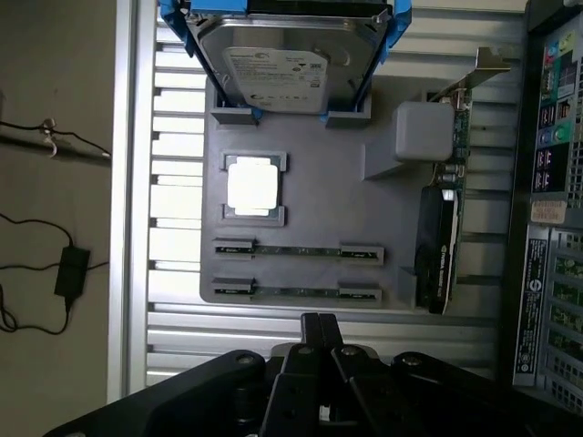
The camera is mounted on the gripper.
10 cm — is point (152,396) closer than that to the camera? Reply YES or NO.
YES
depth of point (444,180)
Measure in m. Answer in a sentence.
Point (444,180) is at a depth of 0.252 m.
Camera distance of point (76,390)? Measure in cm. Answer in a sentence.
From the viewpoint of this photo, point (76,390) is 124.1 cm away.
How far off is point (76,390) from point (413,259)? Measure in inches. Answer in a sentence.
The distance from point (413,259) to point (76,390) is 54.3 in.
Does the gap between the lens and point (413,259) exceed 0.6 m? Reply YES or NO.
NO
